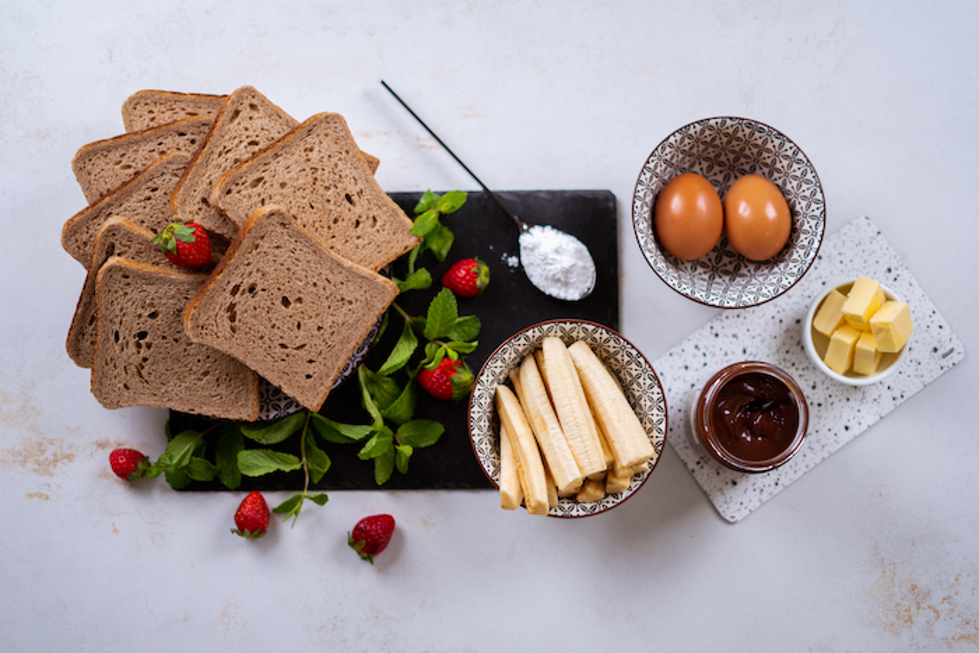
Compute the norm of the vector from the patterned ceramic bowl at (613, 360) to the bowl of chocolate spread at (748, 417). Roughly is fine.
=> Approx. 106 millimeters
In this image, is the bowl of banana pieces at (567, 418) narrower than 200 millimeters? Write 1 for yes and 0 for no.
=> 1
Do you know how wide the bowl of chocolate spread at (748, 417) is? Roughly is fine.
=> Approx. 75 millimeters
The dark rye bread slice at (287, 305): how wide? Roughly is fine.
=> Approx. 109 millimeters
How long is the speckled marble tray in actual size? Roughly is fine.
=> Approx. 223 millimeters
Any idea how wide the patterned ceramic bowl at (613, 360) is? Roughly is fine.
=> Approx. 124 millimeters
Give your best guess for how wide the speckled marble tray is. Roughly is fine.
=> Approx. 122 millimeters
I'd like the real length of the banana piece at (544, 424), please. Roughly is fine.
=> Approx. 80 millimeters
